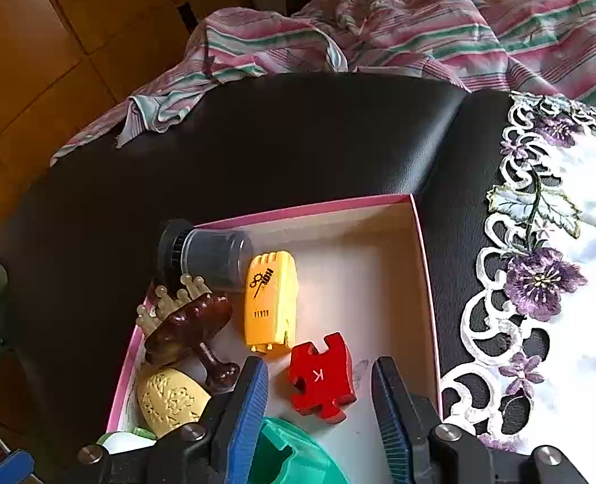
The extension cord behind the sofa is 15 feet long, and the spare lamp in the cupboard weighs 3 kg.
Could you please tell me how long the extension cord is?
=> The extension cord is 15 feet long.
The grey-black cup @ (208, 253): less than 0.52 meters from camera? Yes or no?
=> yes
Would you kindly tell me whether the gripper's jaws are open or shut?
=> The gripper's jaws are open.
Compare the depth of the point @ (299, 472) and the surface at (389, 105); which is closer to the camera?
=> point @ (299, 472)
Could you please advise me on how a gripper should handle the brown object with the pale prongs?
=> Grip it gently by its narrow brown handle, keeping clear of the prongs.
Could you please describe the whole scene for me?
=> A shallow box with a pink rim sits on a black, leather-like surface and holds several small objects, including a red puzzle-shaped piece, a yellow item and a clear container with a black end. A striped cloth lies behind it, and a white cloth with purple flower embroidery is on the right. Two gripper fingers reach in from the bottom of the view.
